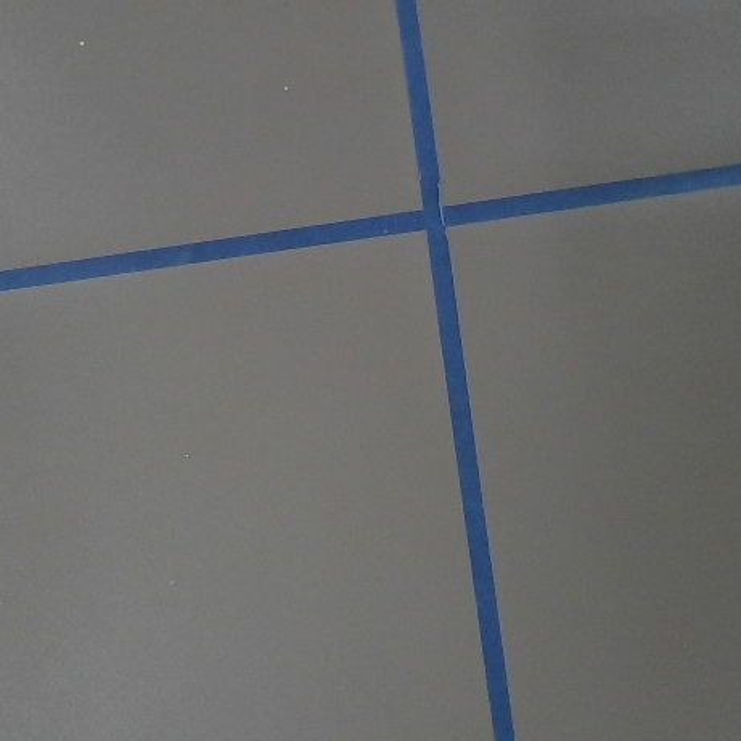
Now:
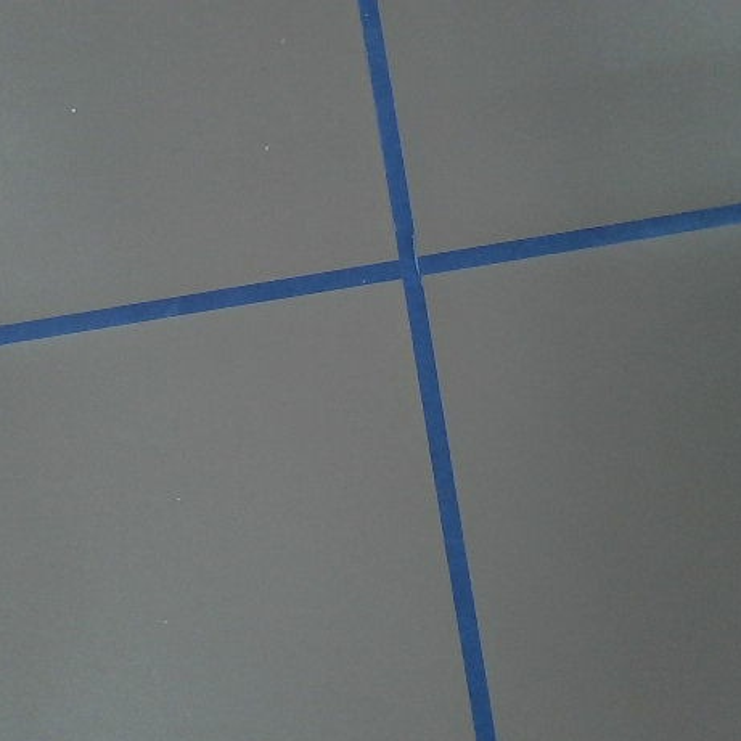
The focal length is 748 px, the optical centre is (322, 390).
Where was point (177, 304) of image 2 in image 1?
[189, 252]
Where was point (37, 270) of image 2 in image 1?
[42, 213]
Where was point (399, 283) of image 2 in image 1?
[423, 234]
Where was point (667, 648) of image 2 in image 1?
[689, 618]
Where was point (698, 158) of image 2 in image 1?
[740, 109]
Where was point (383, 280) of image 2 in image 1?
[406, 231]
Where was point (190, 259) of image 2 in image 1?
[203, 205]
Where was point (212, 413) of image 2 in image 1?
[224, 367]
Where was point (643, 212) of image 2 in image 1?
[680, 165]
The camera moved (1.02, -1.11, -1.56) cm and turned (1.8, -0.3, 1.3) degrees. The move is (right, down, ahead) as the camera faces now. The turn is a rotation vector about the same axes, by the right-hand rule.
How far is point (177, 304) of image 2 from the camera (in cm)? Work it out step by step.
Same point in image 1: (189, 252)
Lens distortion: small
With the camera's turn undone = (189, 252) rotated by (-1.8, 0.3, -1.3) degrees = (191, 279)
Shift in y = 279 − 304 = -25 px
Pixels from centre = 279 − 390 = -111 px
Depth = (focal length × move down − pixels from centre × move ahead) / shift = (748 × (-1.11) − (-111) × (-1.56)) / (-25) = (-830.28 − 173.16) / (-25) = -1003.44 / (-25) = 40.1 cm
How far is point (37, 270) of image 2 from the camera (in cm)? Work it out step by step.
Same point in image 1: (42, 213)
Lens distortion: small
With the camera's turn undone = (42, 213) rotated by (-1.8, 0.3, -1.3) degrees = (45, 244)
Shift in y = 244 − 270 = -26 px
Pixels from centre = 244 − 390 = -146 px
Depth = (focal length × move down − pixels from centre × move ahead) / shift = (748 × (-1.11) − (-146) × (-1.56)) / (-26) = (-830.28 − 227.76) / (-26) = -1058.04 / (-26) = 40.7 cm
